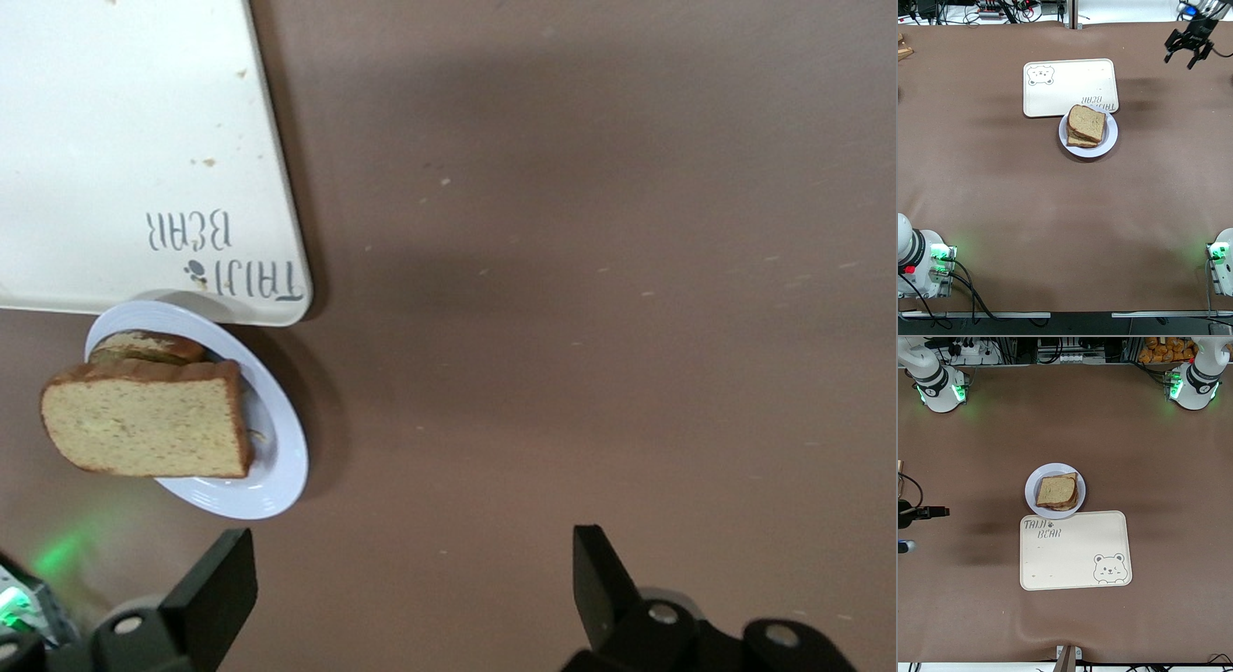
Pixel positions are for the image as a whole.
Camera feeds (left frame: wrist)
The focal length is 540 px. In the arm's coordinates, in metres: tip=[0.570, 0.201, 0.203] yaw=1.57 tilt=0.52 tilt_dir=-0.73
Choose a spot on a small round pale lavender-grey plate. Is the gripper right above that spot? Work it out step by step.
Small round pale lavender-grey plate: pixel (274, 468)
Going straight down, the gripper lands at: (549, 286)
Gap right in the picture ≈ -0.216 m
Gap up in the picture ≈ -0.187 m
Picture right, in the arm's axes = (cos(yaw), sin(yaw)) = (cos(1.57), sin(1.57)) = (0.001, 1.000)
Picture up, in the arm's axes = (-sin(yaw), cos(yaw)) = (-1.000, 0.001)
Move = gap right × picture right + gap up × picture up = -0.216 × (0.001, 1.000) + (-0.187) × (-1.000, 0.001) = (0.187, -0.216) m
Goal = tip + move = (0.570, 0.201) + (0.187, -0.216) = (0.757, -0.015) m
Distance to move = √(0.187² + (-0.216)²) = 0.286 m
Lined up (within 0.02 m)? 0.286 ≥ 0.02, so no
